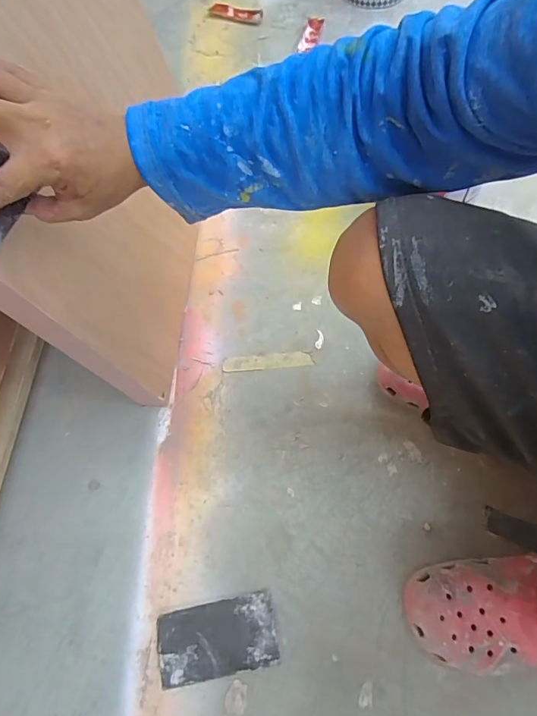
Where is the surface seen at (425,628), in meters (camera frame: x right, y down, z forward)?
(0.171, 0.294, 0.463)

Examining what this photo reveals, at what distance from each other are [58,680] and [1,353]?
1.325 ft

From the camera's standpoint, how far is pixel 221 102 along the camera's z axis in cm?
31.9

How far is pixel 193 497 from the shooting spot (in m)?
0.58

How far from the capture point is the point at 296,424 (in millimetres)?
615

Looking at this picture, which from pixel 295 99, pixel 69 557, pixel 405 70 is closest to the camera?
pixel 405 70

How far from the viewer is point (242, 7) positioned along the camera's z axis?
3.454ft

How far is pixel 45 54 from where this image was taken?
0.42 meters

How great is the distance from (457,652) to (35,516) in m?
0.54

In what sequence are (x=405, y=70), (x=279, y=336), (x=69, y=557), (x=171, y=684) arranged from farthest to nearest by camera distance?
(x=279, y=336)
(x=69, y=557)
(x=171, y=684)
(x=405, y=70)

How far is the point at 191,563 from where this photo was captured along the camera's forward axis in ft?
1.80

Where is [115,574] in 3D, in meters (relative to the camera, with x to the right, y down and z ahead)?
(-0.197, 0.279, 0.549)

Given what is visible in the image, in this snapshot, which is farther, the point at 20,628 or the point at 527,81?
the point at 20,628

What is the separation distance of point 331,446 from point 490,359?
336 mm

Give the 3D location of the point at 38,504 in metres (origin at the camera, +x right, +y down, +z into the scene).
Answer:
(-0.316, 0.202, 0.585)

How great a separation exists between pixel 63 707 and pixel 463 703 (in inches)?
17.87

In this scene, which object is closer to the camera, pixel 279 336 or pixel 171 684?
pixel 171 684

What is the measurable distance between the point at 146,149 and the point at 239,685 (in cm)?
56.4

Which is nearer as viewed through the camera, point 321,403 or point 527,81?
point 527,81

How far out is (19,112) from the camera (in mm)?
287

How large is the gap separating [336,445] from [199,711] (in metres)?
0.35

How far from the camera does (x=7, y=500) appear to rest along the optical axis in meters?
0.58

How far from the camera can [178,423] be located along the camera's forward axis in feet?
2.05
